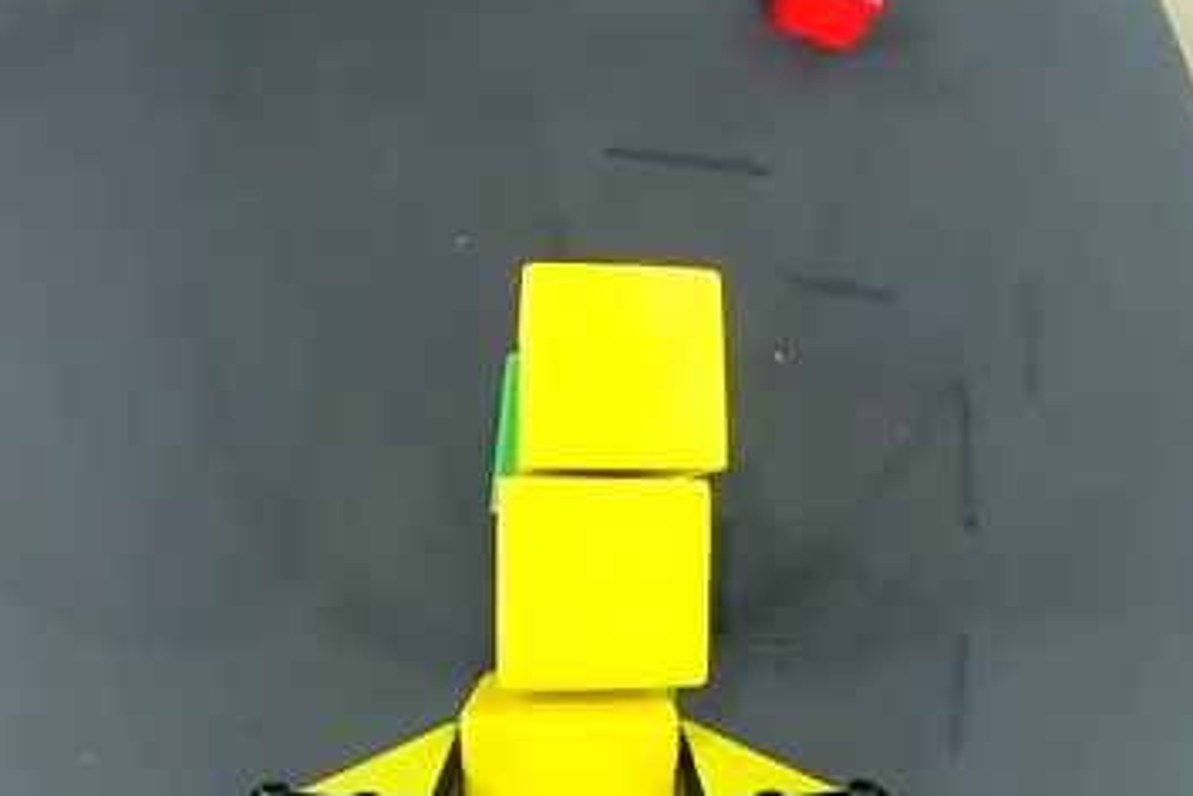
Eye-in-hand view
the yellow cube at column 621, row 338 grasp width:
2.9 centimetres
